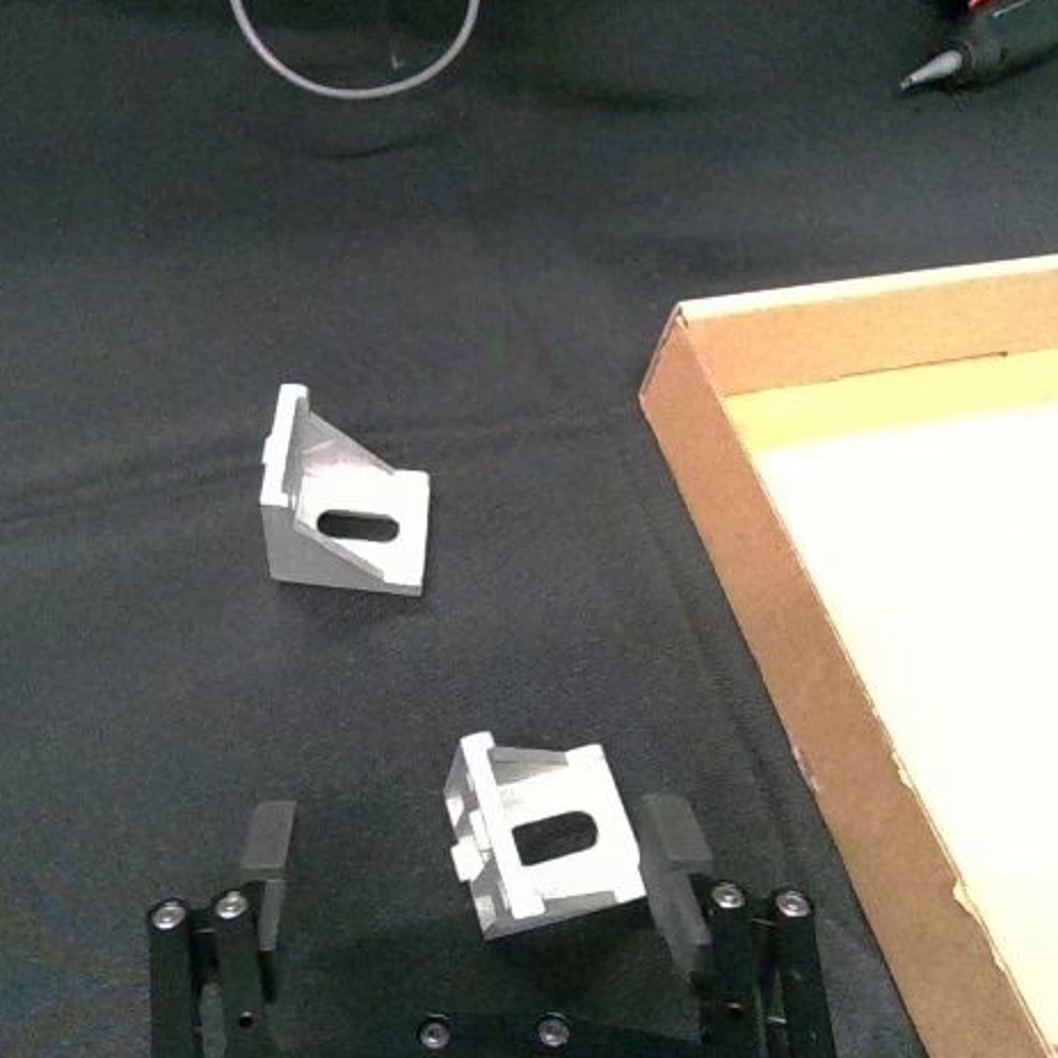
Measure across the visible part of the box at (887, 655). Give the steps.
Real size ≈ 18.0 cm
Endpoints: (887, 277), (887, 960)
Size in pixels = 960 − 277 = 683 px
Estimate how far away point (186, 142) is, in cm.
32.5
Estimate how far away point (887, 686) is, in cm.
23.4
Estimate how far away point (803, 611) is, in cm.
20.8
